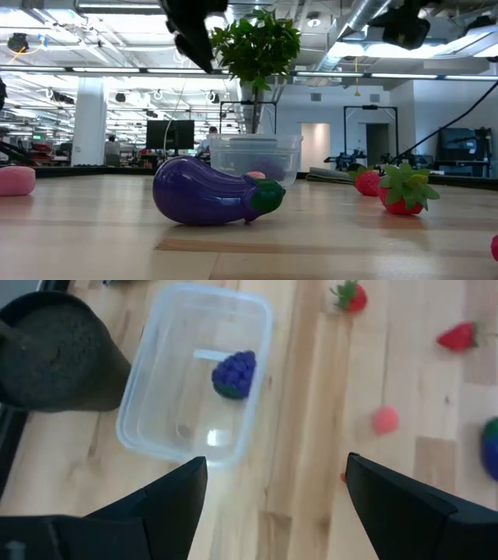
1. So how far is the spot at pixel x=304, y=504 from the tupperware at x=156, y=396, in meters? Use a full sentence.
A straight line from the spot at pixel x=304, y=504 to the tupperware at x=156, y=396 would be 0.226 meters long.
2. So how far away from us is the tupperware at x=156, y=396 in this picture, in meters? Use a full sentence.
The camera is separated from the tupperware at x=156, y=396 by 0.323 meters.
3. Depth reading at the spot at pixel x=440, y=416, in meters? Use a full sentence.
Relative to the camera, the spot at pixel x=440, y=416 sits at a depth of 0.299 meters.
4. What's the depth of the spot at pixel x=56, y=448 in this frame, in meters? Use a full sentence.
The distance between the camera and the spot at pixel x=56, y=448 comes out to 0.318 meters.
